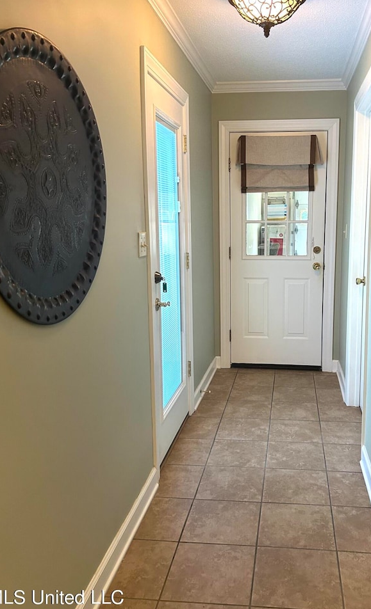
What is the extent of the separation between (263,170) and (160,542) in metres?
2.93

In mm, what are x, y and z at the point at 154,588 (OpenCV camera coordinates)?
(-112, 1032, 1831)

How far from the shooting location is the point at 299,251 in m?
4.12

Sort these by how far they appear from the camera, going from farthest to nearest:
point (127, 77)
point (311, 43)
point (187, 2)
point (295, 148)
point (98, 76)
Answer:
point (295, 148)
point (311, 43)
point (187, 2)
point (127, 77)
point (98, 76)

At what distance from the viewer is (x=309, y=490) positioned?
95.8 inches

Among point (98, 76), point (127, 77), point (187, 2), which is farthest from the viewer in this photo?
point (187, 2)

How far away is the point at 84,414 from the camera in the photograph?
5.30ft

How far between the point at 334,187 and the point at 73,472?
10.6 feet

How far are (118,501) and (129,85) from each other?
5.46 feet

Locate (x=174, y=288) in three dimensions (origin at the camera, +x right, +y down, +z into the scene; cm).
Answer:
(-6, -9, 295)

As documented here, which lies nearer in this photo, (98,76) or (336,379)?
(98,76)

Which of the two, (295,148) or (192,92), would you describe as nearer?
(192,92)

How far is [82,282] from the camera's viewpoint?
153cm

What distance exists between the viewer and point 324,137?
3.93m

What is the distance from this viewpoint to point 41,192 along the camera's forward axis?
1.27 m

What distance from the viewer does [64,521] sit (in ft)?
4.86

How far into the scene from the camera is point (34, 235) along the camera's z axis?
4.09 ft

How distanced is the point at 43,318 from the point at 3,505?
1.48 ft

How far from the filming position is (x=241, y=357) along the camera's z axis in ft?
14.3

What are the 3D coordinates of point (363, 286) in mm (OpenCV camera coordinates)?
(1132, -117, 3140)

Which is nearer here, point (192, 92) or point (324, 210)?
point (192, 92)

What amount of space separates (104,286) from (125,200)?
0.41 m

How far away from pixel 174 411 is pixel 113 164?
160 cm
